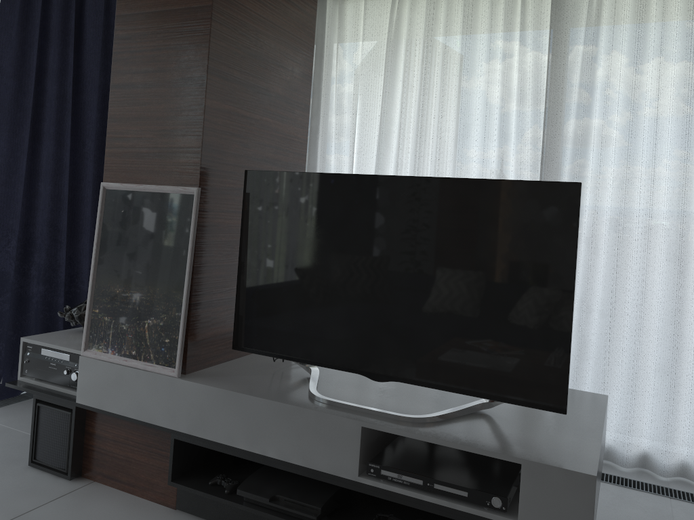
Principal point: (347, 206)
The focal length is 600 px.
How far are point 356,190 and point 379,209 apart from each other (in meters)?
0.11

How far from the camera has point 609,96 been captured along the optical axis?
301 centimetres

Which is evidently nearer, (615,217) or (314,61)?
(615,217)

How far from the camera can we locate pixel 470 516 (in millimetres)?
1708

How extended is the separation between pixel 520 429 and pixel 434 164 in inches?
70.5

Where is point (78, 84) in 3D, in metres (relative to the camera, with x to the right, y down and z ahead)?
(-1.67, -0.76, 3.72)

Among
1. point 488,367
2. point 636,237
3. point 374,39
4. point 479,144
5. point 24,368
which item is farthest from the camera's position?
point 374,39

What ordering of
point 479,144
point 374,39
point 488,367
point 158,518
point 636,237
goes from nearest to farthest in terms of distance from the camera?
point 488,367 → point 158,518 → point 636,237 → point 479,144 → point 374,39

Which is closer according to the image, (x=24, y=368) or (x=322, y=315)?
(x=322, y=315)

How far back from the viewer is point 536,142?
125 inches

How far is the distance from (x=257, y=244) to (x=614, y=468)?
2.08m

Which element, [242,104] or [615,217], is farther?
[615,217]

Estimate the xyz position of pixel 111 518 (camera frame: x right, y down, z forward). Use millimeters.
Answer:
(-841, 1116, 2137)

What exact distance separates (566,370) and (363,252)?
0.75m

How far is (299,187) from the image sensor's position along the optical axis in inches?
87.8

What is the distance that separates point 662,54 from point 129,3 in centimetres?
246

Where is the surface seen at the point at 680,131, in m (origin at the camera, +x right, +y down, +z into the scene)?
(1.59, -0.36, 2.85)

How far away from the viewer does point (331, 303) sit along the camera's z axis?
2.16 metres

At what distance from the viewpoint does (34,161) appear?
3.48 metres

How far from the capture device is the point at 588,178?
10.1 feet

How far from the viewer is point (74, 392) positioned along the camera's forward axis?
2.48 metres

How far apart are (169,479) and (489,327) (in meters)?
1.29

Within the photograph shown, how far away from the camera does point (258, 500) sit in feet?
6.61
